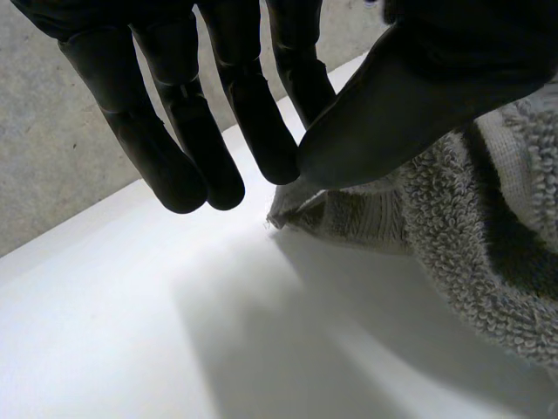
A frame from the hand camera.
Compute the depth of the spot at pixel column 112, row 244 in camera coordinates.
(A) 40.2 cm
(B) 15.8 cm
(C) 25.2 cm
A
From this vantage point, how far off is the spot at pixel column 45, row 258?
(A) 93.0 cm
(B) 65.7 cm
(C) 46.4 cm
C
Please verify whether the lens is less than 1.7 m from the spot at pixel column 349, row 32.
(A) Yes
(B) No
A
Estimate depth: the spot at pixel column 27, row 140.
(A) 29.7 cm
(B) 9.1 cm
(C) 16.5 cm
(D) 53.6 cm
D
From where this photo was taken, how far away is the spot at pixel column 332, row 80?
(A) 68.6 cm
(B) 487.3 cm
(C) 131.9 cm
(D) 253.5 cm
A
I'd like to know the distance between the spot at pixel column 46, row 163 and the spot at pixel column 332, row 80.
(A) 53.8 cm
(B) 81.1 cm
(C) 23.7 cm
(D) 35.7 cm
A
